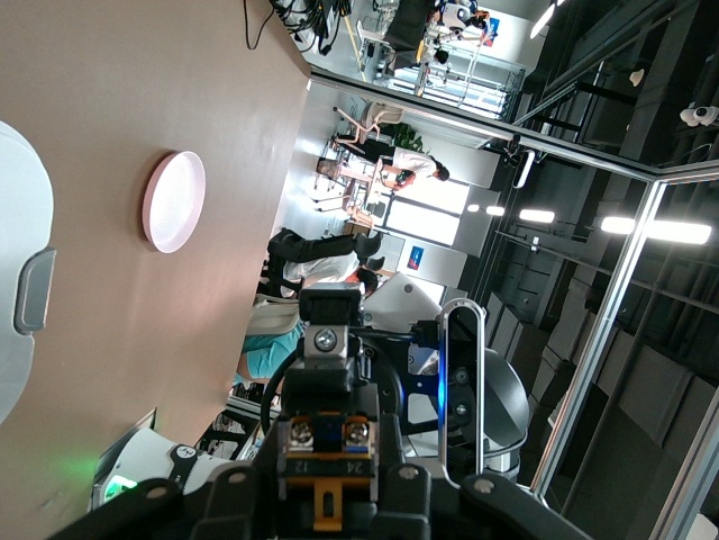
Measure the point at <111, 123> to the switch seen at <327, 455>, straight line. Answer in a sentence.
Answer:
The switch seen at <327, 455> lies at a distance from the point at <111, 123> of about 22.9 in.
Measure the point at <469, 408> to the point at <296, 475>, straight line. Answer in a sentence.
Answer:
The point at <296, 475> lies at a distance from the point at <469, 408> of about 7.8 in.
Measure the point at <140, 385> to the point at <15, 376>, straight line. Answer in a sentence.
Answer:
The point at <15, 376> lies at a distance from the point at <140, 385> of about 22.7 in.
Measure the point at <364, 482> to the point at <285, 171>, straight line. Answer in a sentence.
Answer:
The point at <285, 171> lies at a distance from the point at <364, 482> of about 52.9 in.
